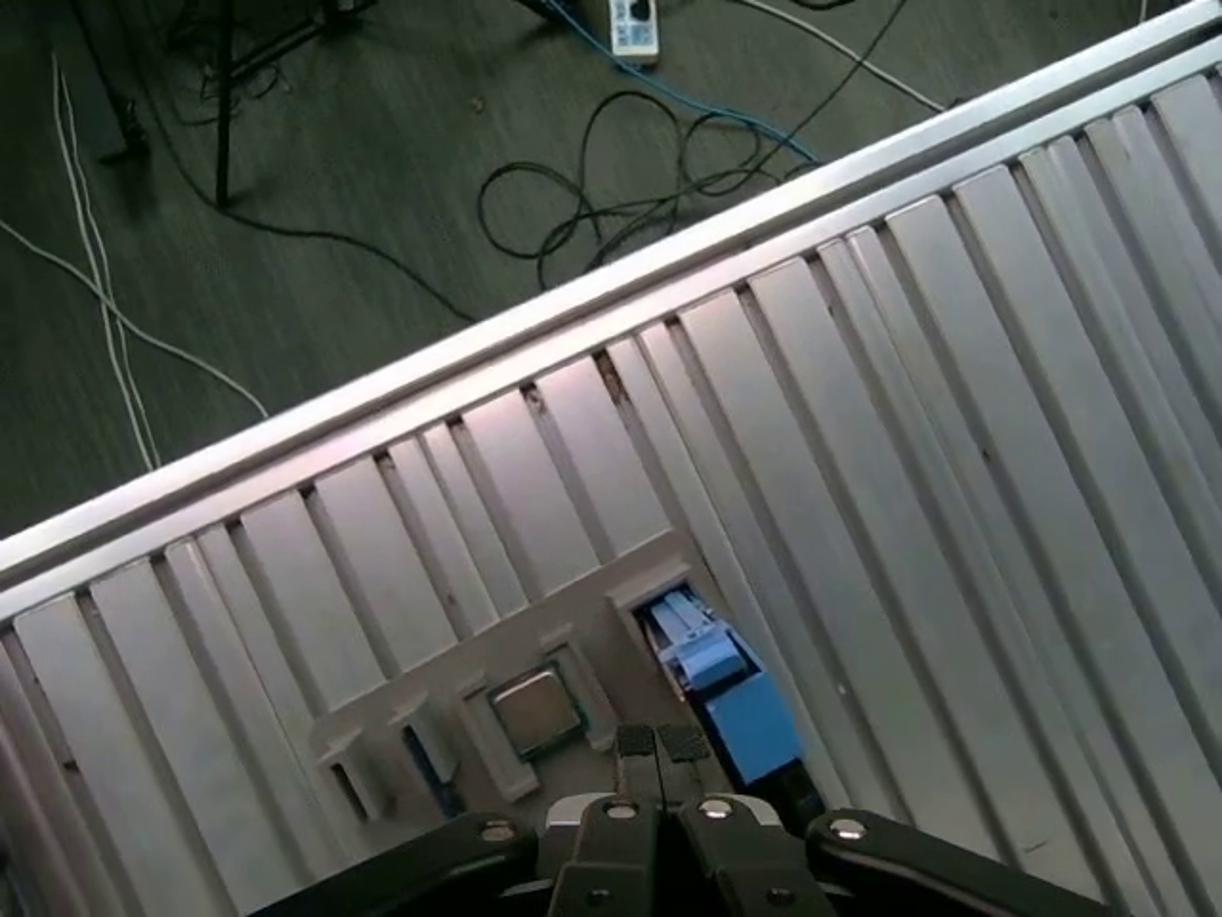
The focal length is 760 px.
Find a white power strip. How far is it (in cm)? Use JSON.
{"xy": [631, 33], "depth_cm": 122.3}
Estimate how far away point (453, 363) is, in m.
0.38
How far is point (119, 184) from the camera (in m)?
1.20
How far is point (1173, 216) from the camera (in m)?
0.40
